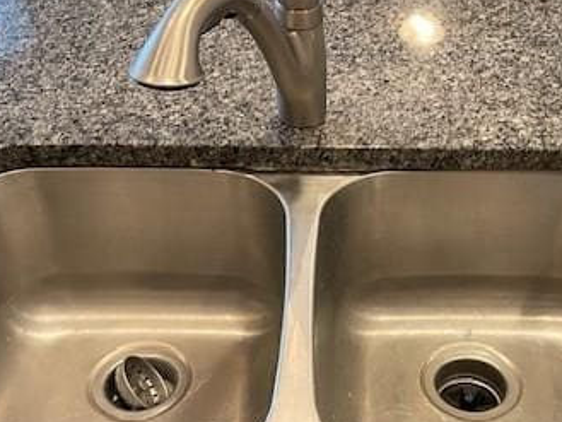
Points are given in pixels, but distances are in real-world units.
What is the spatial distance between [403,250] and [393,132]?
16 cm

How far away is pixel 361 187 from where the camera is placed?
1.02 metres

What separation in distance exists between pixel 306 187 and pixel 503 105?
0.87 ft

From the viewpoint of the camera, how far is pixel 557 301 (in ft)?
3.55

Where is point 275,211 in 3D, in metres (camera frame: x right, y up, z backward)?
(-0.01, 0.00, -1.02)

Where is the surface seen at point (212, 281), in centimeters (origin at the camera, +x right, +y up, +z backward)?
(-9, -9, -111)

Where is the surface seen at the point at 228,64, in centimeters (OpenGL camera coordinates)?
(-7, 19, -116)

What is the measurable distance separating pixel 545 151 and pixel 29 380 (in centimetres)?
66

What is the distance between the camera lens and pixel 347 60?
1151 mm

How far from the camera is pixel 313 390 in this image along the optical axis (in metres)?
0.78

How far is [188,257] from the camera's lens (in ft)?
3.63

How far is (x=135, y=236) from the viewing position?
1096 millimetres

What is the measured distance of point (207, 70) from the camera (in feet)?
3.76

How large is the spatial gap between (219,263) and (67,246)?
19cm

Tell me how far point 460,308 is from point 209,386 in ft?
1.10

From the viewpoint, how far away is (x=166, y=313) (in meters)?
1.13

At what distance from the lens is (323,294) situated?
99 cm

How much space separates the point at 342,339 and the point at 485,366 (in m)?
0.18
